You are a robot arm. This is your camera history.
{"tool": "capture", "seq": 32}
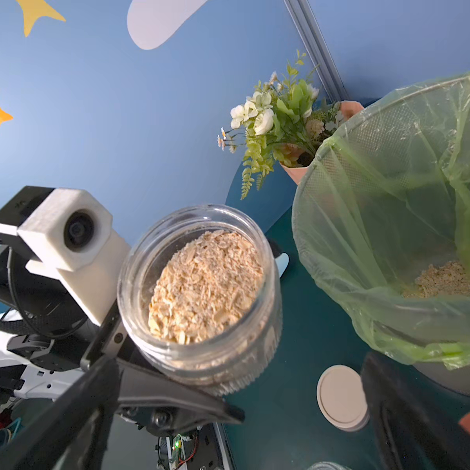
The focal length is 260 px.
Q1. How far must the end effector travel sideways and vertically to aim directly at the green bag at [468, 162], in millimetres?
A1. right: 274 mm and up: 5 mm

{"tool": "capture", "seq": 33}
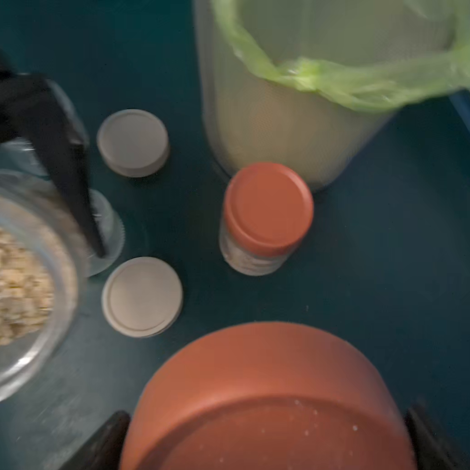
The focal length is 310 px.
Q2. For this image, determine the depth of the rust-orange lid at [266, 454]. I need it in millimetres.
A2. 72 mm

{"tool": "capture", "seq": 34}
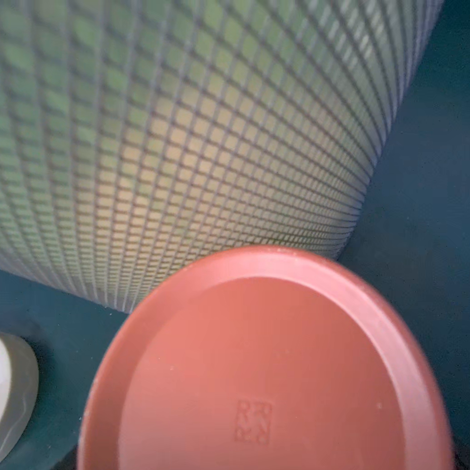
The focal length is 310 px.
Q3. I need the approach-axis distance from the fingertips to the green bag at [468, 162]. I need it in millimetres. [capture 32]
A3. 246 mm

